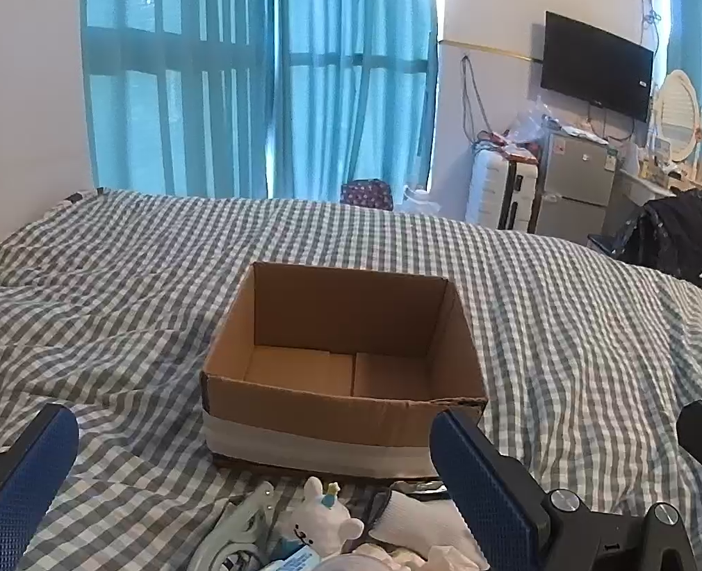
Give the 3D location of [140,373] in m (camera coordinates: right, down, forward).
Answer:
(-0.211, 0.092, 0.392)

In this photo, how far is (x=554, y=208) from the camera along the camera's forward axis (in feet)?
6.167

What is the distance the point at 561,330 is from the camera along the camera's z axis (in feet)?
1.699

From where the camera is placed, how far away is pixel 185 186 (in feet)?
4.423

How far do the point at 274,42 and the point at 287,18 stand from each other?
158mm

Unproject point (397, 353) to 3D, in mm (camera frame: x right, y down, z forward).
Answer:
(55, 76, 482)

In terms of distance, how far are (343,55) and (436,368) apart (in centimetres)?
215.2

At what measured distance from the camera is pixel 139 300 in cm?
51.1

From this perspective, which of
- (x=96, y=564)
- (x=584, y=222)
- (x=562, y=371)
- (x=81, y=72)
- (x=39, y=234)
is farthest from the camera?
(x=584, y=222)

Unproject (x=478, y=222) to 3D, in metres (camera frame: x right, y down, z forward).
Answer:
(0.618, -0.294, 1.972)

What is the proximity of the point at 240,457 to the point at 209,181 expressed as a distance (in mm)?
1408

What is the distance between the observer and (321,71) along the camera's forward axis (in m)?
2.153

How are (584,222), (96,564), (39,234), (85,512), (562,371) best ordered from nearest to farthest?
(96,564) < (85,512) < (562,371) < (39,234) < (584,222)

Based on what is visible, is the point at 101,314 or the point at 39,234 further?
the point at 39,234

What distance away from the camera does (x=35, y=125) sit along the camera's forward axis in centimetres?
58.6

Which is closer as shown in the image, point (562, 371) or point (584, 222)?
point (562, 371)

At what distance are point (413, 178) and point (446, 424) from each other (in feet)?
7.961

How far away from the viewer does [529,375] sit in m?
0.470

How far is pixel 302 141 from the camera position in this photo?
232.7 cm

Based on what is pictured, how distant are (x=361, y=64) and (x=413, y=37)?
1.090ft

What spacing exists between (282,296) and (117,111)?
856 mm

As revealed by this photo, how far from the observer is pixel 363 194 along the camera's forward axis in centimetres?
232.1

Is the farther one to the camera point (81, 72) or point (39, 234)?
point (81, 72)
